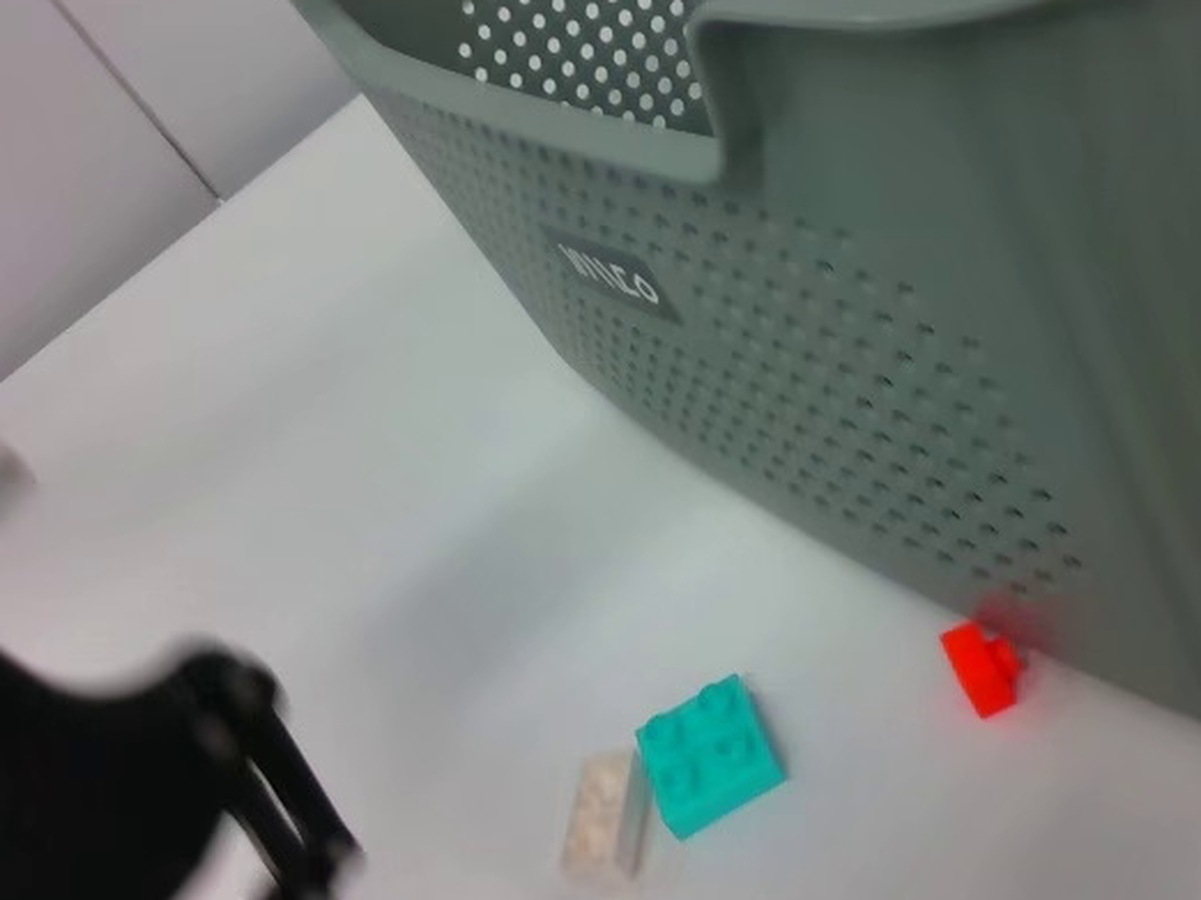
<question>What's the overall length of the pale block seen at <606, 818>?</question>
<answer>Around 0.034 meters.</answer>
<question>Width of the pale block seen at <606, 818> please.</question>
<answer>Around 0.021 meters.</answer>
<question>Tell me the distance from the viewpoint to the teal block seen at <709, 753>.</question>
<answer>Around 0.351 meters.</answer>
